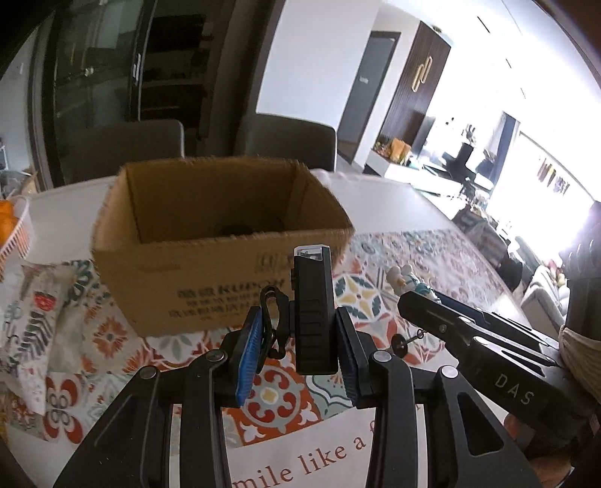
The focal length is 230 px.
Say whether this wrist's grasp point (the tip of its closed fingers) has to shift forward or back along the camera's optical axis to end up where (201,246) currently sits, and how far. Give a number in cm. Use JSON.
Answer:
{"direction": "forward", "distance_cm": 2.5}

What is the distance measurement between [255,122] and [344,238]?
674 millimetres

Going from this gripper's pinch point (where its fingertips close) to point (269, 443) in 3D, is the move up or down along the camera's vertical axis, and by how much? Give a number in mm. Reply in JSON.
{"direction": "down", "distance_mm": 161}

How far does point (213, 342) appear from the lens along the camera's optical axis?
0.249 meters

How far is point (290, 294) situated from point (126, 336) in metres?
0.213

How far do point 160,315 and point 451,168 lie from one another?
170.99 inches

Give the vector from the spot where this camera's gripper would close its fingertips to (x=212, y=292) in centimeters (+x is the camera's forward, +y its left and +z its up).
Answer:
(6.9, 7.8, 0.0)

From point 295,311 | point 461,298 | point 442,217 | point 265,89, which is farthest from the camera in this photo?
point 265,89

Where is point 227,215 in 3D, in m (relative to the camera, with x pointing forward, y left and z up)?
(0.314, 0.101, 0.057)

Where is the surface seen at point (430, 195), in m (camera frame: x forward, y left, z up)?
(2.984, -1.992, 0.903)

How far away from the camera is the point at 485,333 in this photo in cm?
7.9

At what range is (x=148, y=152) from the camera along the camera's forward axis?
476 millimetres

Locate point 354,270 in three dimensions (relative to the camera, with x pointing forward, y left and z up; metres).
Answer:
(0.399, -0.100, -0.027)

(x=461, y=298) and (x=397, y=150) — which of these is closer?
(x=461, y=298)

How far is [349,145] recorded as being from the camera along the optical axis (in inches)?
137.61

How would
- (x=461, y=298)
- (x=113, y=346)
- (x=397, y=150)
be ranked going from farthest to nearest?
(x=397, y=150), (x=461, y=298), (x=113, y=346)

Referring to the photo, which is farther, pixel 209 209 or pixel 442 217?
pixel 442 217

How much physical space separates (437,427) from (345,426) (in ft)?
0.704

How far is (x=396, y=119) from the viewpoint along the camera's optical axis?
2316 millimetres

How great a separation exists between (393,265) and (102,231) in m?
0.464

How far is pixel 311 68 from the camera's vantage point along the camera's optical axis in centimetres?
105.3

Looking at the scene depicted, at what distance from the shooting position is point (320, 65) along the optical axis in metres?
1.047

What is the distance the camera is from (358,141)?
2.810 meters

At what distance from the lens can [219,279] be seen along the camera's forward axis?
0.622 feet

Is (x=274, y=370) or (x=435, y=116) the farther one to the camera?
(x=435, y=116)

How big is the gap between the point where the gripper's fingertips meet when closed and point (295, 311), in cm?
1.9

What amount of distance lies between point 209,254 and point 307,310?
9.3 cm
